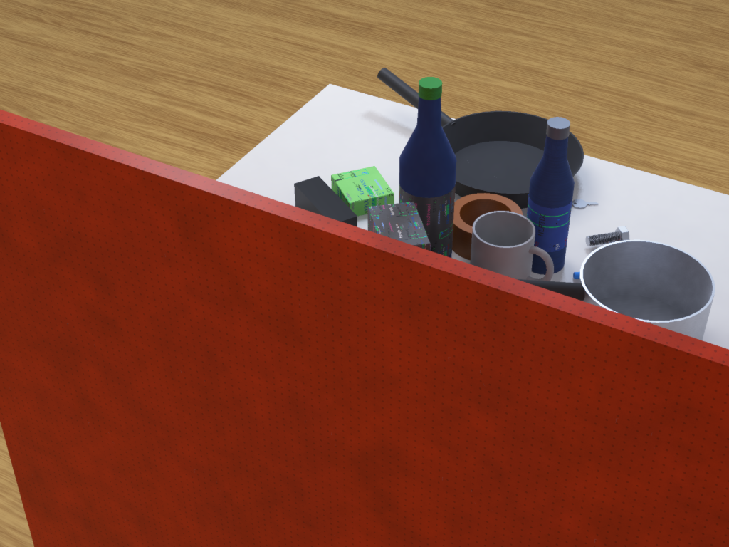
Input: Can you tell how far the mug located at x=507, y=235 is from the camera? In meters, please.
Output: Roughly 1.68 metres.
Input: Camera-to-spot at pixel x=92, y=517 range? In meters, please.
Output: About 1.63 metres from the camera.
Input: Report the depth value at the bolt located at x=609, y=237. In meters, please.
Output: 1.74 metres from the camera.
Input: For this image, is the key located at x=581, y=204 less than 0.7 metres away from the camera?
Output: No.
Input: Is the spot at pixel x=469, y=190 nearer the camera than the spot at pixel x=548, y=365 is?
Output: No.
